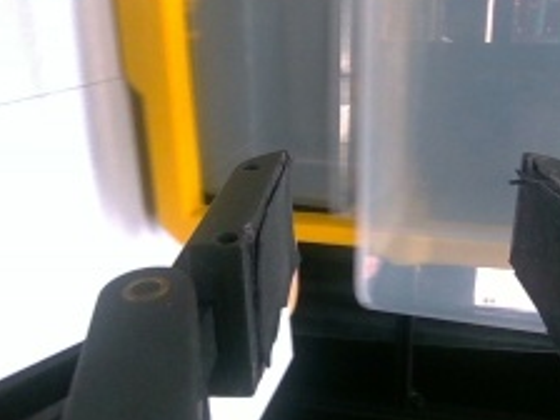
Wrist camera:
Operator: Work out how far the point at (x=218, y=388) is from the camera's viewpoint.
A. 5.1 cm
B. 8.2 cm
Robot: B
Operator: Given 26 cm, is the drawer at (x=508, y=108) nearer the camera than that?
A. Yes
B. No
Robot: A
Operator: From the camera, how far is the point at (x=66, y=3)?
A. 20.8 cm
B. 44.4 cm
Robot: A
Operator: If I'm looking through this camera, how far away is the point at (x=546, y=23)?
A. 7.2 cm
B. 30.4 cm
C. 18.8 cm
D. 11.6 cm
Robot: C
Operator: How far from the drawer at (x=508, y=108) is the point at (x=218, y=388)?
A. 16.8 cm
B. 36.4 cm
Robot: A
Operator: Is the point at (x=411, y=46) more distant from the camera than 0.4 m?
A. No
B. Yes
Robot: A
